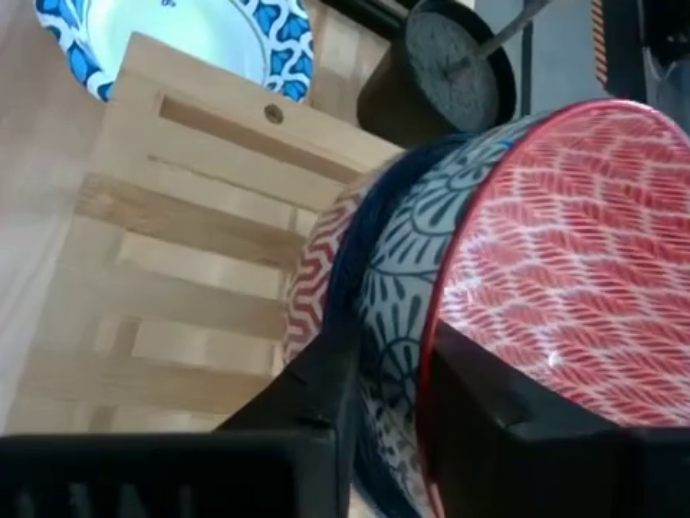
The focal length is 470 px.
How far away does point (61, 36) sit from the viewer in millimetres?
269

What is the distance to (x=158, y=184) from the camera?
150 mm

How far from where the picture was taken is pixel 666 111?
2.743m

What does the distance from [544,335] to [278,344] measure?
0.292ft

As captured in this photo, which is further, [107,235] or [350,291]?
[107,235]

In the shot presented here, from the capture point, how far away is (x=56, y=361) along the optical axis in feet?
0.418

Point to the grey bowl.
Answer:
(403, 251)

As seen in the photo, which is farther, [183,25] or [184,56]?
[183,25]

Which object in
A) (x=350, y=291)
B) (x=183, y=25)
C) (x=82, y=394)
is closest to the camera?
(x=350, y=291)

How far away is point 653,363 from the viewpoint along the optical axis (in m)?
0.148

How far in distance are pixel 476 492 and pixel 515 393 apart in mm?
16

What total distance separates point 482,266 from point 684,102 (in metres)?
3.509

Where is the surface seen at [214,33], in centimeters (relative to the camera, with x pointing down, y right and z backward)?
(-17.6, -10.2, -36.7)

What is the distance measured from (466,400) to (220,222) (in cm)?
11.2

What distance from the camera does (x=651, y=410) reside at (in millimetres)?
145

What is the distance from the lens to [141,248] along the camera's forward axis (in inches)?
5.66

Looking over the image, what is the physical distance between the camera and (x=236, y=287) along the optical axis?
15.7 centimetres

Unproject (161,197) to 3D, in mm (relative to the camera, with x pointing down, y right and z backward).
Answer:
(-19, -58, -149)
